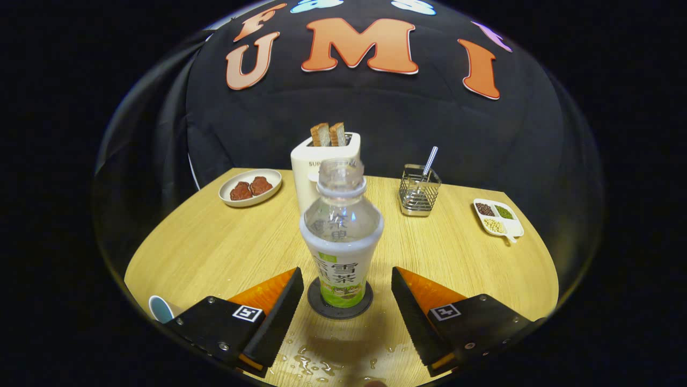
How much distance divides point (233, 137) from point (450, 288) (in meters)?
0.915

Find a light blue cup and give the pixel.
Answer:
(159, 309)

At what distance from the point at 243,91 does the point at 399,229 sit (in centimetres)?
77.9

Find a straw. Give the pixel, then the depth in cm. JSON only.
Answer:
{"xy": [430, 160], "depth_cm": 37.7}

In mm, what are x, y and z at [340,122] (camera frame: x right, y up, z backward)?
(-24, 275, -490)

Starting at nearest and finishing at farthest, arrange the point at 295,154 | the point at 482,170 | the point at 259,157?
the point at 295,154 < the point at 482,170 < the point at 259,157

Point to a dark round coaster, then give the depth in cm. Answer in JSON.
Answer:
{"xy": [340, 313], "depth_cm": 17.2}

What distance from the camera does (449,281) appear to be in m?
0.209

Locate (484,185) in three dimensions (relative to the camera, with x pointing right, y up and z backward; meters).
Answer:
(0.489, 0.061, -0.494)

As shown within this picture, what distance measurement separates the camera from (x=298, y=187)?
12.07 inches

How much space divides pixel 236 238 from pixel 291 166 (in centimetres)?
40.9

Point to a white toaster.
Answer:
[322,160]

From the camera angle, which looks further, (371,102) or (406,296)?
(371,102)

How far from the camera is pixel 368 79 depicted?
388 mm

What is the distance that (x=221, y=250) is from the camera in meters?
0.260

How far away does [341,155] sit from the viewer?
0.267m

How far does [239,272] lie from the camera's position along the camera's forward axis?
221mm

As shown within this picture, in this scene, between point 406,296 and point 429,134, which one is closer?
point 406,296

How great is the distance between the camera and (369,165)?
556mm

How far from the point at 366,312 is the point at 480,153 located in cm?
58.9

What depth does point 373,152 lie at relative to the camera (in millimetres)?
528
